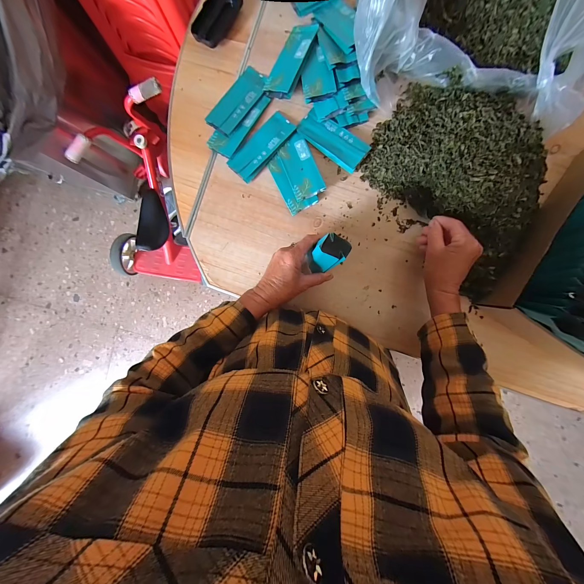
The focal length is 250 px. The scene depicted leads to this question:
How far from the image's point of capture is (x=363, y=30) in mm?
347

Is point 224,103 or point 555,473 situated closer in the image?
point 224,103

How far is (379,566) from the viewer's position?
13.0 centimetres

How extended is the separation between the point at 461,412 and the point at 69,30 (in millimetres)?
1333

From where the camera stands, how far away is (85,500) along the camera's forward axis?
13.4 cm

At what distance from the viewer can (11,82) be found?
599 millimetres

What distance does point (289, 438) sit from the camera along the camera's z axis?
0.17m

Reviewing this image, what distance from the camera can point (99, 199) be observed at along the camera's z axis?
1.24 meters

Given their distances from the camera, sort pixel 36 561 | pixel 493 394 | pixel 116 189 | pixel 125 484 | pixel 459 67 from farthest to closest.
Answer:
pixel 116 189
pixel 459 67
pixel 493 394
pixel 125 484
pixel 36 561

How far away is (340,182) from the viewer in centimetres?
45.3

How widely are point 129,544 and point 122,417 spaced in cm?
12.8

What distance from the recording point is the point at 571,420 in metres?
1.15

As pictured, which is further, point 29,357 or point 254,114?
point 29,357

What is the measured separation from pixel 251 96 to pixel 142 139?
59.2 centimetres

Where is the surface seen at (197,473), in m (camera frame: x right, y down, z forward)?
(-0.058, 0.111, 0.152)

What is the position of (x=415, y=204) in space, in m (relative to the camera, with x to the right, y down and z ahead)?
(0.215, -0.153, 0.432)

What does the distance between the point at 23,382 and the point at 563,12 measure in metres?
2.11

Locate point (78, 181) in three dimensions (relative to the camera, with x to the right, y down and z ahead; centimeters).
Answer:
(-99.5, -51.6, 115.3)

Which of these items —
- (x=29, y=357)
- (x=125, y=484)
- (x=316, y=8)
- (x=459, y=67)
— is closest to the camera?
(x=125, y=484)

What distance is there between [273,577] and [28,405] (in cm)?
186.0

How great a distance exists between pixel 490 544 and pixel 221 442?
0.529 ft

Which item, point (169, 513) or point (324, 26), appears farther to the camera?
point (324, 26)

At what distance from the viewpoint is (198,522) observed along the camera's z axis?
138mm
